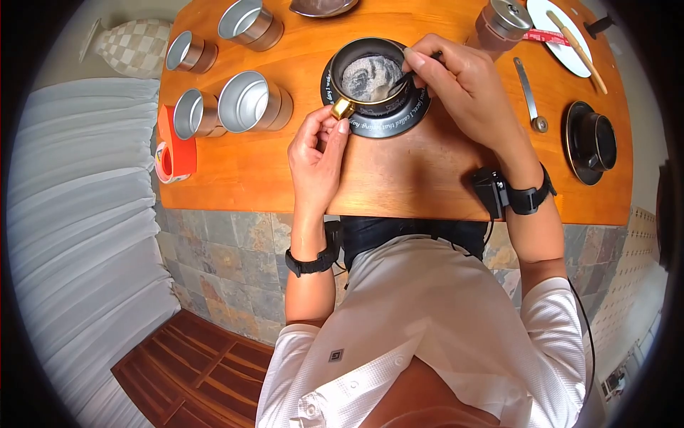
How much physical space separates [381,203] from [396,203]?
0.071 feet

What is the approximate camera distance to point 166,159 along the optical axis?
33.3 centimetres

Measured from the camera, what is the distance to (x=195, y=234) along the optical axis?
1.504 metres

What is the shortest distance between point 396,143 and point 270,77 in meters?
0.225

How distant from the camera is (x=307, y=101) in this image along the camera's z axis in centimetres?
28.4

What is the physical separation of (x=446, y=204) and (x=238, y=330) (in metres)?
2.210

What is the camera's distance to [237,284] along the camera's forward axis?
1518mm

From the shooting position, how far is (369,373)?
0.169m

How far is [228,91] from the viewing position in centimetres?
22.5

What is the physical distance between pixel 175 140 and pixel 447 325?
1.654ft

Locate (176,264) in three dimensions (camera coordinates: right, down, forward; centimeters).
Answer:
(-176.4, 52.1, 177.8)

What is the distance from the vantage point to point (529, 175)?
154 mm

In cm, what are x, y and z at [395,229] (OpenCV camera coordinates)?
(11.9, 3.1, 48.0)

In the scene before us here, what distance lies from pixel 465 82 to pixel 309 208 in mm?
213

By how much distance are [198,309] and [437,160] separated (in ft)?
8.748

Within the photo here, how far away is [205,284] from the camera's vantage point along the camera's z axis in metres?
1.648

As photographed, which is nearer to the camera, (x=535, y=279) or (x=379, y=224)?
(x=535, y=279)

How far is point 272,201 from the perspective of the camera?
1.113 ft

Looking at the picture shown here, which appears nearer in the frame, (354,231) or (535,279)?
(535,279)

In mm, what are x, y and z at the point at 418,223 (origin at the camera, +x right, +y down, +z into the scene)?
(170, 17, 466)
